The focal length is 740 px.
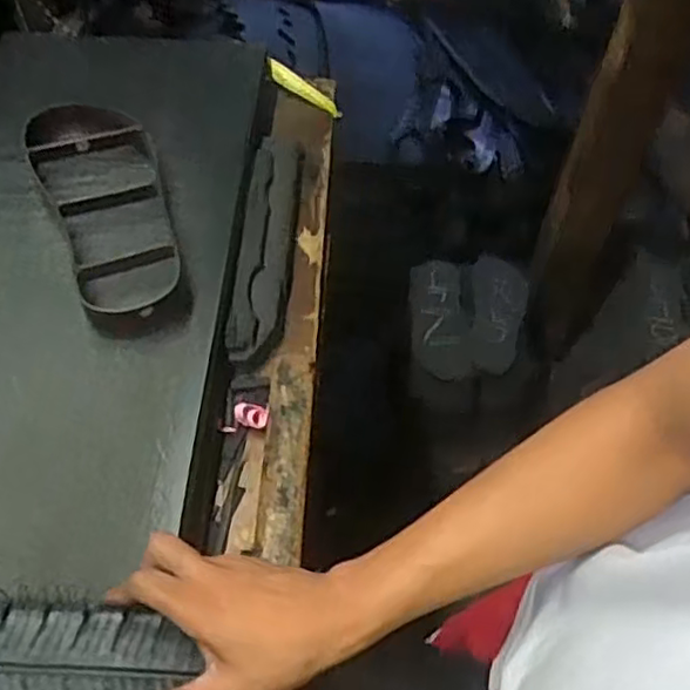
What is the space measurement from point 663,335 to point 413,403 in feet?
1.73

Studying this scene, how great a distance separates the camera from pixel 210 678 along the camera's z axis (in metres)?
0.44

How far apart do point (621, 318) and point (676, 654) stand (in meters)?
1.23

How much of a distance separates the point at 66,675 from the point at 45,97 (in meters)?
0.54

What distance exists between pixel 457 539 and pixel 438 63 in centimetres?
199.7

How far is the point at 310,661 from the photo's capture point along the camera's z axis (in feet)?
1.45

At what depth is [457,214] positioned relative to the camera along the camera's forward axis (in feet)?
6.45

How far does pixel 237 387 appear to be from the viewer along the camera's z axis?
2.141ft

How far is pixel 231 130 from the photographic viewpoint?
0.75 m

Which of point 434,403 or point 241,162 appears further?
point 434,403

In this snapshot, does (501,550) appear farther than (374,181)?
No

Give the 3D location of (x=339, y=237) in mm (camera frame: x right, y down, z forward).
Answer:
(-14, -280, 1927)

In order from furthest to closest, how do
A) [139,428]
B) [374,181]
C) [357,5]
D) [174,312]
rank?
[357,5]
[374,181]
[174,312]
[139,428]

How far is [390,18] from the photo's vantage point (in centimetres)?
221.8

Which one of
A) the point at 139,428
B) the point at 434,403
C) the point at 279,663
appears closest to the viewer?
the point at 279,663

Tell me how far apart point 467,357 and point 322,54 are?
120.9 cm

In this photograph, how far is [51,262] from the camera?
2.121ft

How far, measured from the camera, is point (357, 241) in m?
1.95

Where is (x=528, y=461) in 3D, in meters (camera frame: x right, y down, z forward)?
(0.110, 0.070, 0.443)

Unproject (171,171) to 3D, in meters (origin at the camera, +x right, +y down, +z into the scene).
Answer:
(-0.163, -0.163, 0.695)

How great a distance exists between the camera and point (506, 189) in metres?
1.98

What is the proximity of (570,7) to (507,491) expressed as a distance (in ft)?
8.00

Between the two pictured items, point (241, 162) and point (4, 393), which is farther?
point (241, 162)
